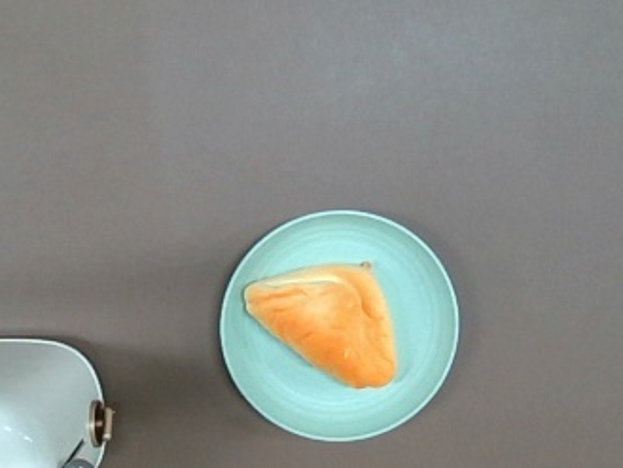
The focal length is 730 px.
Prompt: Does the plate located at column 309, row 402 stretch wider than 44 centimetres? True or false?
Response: false

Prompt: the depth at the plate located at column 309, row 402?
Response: I'd estimate 645 millimetres.

